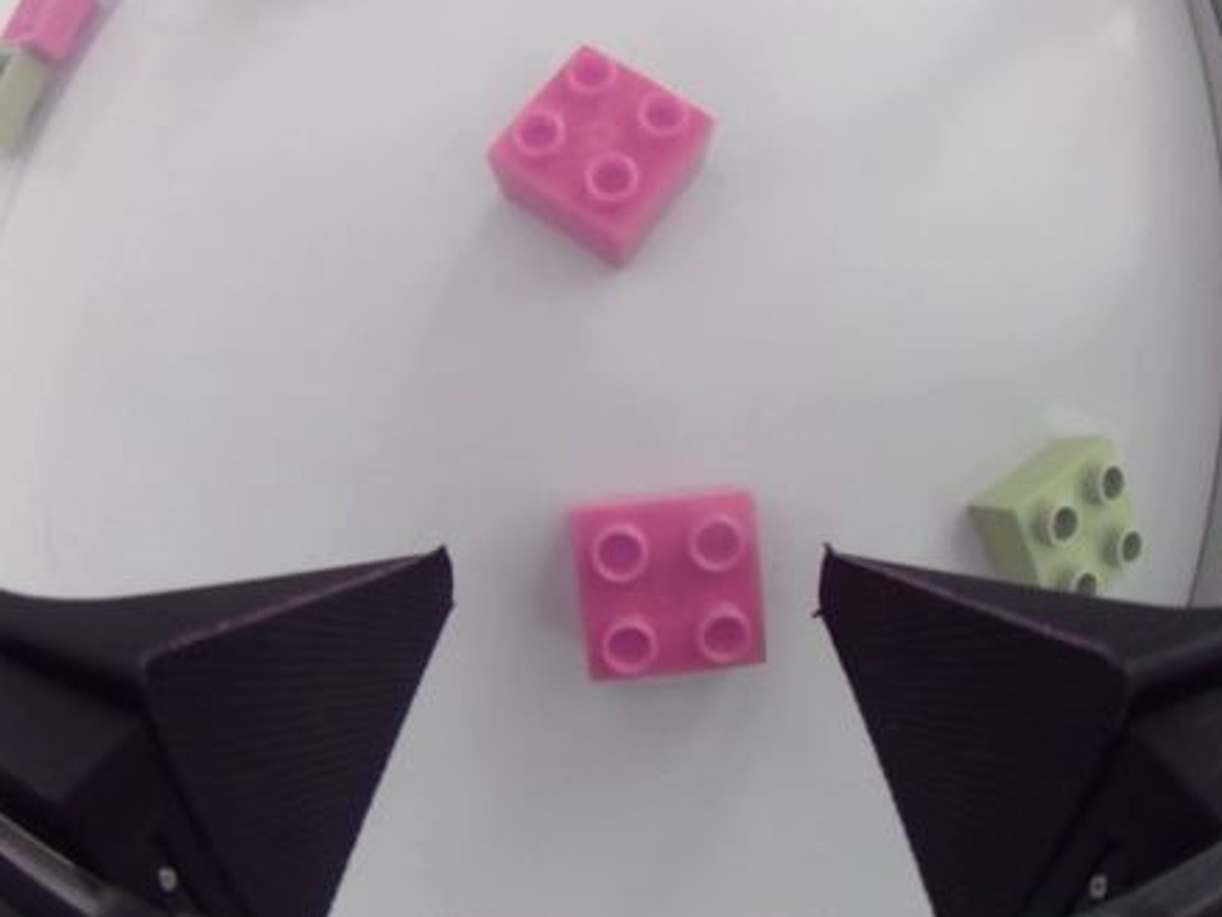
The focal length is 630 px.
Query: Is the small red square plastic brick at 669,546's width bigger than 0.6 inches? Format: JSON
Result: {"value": true}
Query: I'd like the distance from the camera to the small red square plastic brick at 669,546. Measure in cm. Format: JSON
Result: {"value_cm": 10.4}
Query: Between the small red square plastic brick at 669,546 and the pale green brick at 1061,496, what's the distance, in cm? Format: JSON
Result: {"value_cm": 8.0}
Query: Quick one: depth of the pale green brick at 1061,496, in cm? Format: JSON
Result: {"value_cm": 10.6}
